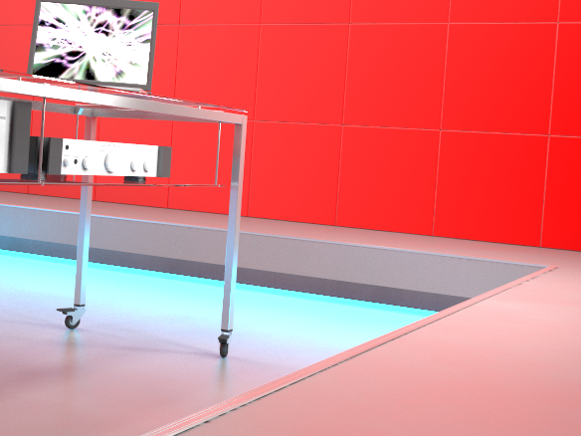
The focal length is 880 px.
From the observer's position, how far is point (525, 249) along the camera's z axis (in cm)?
377

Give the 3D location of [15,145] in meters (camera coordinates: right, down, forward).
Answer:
(-0.54, -0.14, 1.72)

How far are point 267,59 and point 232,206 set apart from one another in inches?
86.8

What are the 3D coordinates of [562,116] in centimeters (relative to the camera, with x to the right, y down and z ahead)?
(120, -45, 386)

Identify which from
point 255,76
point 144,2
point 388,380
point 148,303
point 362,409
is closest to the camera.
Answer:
point 362,409

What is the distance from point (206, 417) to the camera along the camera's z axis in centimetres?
104

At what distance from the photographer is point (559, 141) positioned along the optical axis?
387cm

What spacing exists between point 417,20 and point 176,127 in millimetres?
1443

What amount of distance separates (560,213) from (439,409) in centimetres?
291

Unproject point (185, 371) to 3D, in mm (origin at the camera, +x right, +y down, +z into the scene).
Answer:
(-269, 394, 2283)

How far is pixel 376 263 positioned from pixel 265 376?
123 cm

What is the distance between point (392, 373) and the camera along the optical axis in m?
1.34

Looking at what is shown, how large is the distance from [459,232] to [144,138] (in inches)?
72.4

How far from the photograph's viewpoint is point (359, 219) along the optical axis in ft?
14.1

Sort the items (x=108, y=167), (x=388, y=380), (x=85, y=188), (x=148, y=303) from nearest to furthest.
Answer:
(x=388, y=380) → (x=108, y=167) → (x=85, y=188) → (x=148, y=303)

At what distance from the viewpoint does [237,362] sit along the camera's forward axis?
7.94 ft

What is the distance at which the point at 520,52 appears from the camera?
393 cm

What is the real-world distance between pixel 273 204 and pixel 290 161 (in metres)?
0.24

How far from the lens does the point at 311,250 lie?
355 centimetres

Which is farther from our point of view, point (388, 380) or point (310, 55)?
point (310, 55)

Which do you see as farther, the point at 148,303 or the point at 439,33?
the point at 439,33

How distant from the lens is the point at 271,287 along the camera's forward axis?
386 centimetres
